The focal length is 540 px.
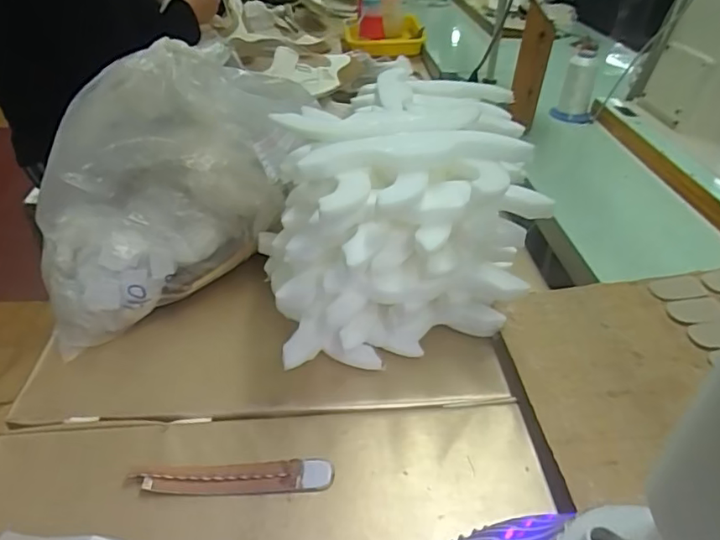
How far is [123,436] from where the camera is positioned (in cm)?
43.8

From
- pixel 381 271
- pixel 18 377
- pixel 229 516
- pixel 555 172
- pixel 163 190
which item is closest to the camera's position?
pixel 229 516

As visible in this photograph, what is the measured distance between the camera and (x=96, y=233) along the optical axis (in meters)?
0.508

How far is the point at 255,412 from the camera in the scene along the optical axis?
1.536 ft

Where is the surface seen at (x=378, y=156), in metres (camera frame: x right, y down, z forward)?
(0.016, -0.098, 0.469)

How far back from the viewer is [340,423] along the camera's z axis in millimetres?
454

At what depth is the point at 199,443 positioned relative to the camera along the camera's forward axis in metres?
0.436

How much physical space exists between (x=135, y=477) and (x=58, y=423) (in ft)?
0.316

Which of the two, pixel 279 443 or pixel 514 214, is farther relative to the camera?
pixel 514 214

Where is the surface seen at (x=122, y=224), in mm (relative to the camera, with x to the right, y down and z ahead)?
(-226, -44, 520)

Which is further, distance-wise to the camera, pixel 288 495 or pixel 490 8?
pixel 490 8

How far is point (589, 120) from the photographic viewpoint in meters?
0.911

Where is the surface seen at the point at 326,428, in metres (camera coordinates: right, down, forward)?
(-0.027, 0.130, 0.447)

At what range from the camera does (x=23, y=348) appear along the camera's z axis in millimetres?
1342

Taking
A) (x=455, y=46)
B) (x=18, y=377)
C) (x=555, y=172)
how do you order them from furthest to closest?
(x=455, y=46)
(x=18, y=377)
(x=555, y=172)

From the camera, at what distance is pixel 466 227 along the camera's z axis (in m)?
0.480

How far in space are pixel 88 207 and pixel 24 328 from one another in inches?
41.59

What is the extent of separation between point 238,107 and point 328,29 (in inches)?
36.22

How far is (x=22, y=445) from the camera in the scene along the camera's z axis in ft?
1.408

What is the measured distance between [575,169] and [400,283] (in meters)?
0.683

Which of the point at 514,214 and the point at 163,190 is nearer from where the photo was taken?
the point at 514,214

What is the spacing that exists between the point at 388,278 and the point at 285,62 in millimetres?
511

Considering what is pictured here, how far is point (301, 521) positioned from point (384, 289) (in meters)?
0.193
